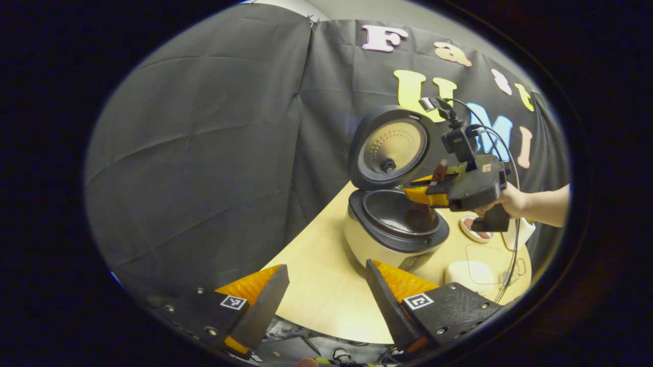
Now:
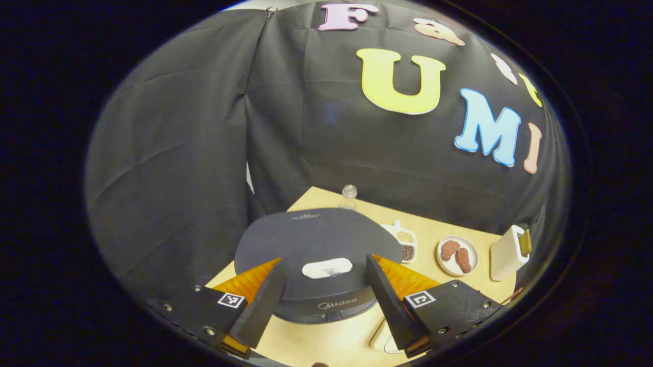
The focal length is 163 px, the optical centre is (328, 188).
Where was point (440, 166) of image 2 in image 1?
[453, 163]
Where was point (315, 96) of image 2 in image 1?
[362, 104]
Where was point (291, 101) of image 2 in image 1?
[341, 106]
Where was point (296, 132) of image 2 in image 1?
[344, 132]
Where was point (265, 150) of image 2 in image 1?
[311, 145]
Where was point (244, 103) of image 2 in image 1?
[297, 101]
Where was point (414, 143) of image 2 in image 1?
[435, 145]
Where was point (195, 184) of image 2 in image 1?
[247, 166]
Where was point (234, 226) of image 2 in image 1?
[272, 213]
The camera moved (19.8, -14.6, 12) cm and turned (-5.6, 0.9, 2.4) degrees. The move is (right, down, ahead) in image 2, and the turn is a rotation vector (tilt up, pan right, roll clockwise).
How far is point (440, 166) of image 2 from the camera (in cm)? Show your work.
Same point in image 1: (453, 163)
Lens distortion: too large to triangulate
Estimated depth ≈ 56.2 cm
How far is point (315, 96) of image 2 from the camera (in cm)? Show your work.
Same point in image 1: (362, 104)
Lens distortion: too large to triangulate
Estimated depth ≈ 57.8 cm
